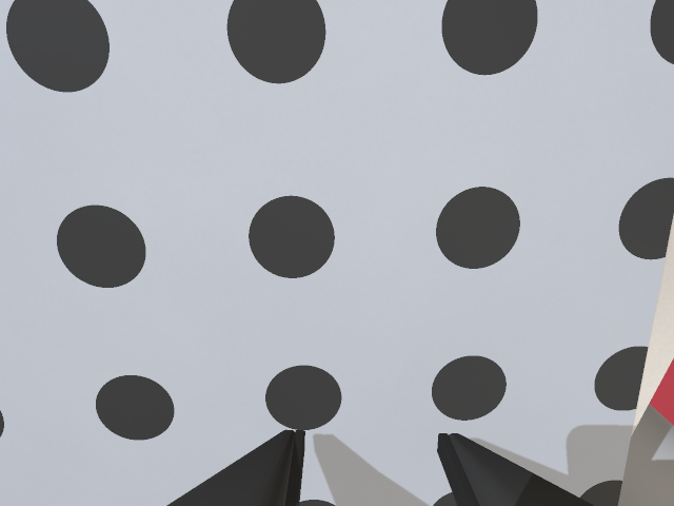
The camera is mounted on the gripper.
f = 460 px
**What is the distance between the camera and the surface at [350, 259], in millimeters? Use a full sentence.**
The distance between the camera and the surface at [350, 259] comes out to 93 mm.

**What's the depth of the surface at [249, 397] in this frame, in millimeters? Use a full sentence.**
The depth at the surface at [249, 397] is 102 mm.

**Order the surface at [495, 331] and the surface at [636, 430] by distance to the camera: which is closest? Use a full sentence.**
Weighing the surface at [495, 331] against the surface at [636, 430] for camera distance, the nearer is the surface at [495, 331].

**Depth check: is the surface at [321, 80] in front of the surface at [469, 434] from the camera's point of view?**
yes

